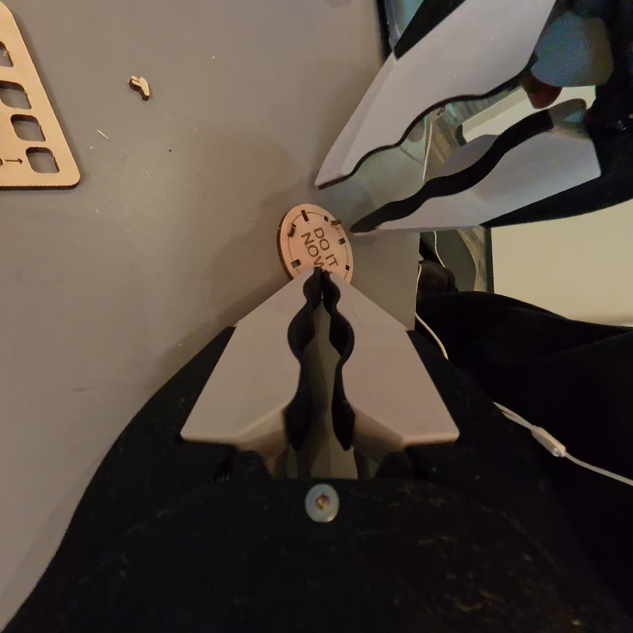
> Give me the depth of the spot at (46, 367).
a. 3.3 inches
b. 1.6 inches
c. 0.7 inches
a.
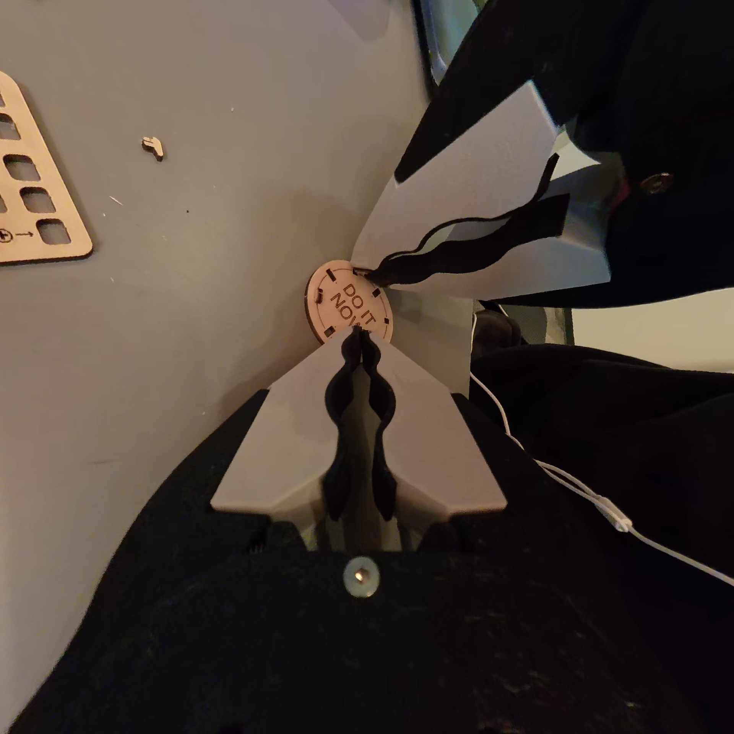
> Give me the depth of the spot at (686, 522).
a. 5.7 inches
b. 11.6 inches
a.
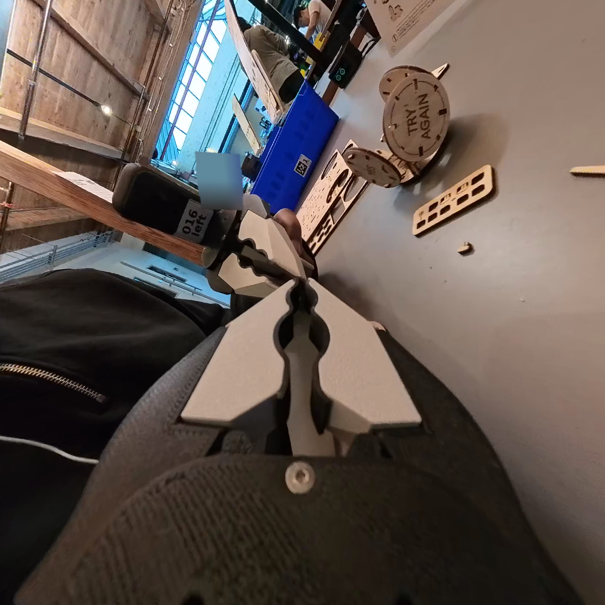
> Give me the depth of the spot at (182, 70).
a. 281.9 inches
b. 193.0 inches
b.
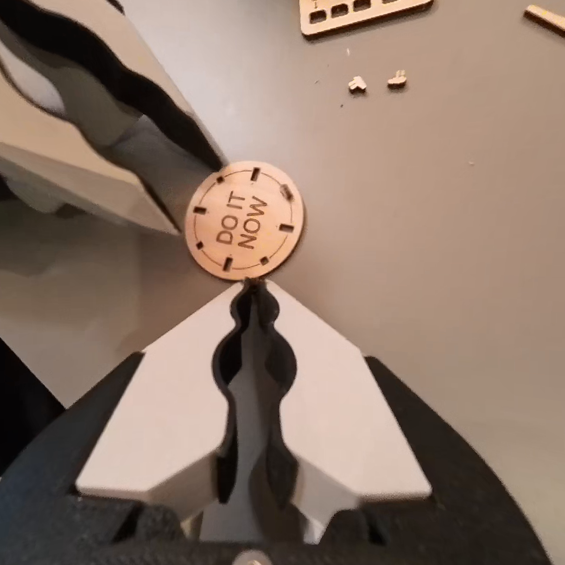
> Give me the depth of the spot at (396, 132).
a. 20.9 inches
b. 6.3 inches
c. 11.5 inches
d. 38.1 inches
b.
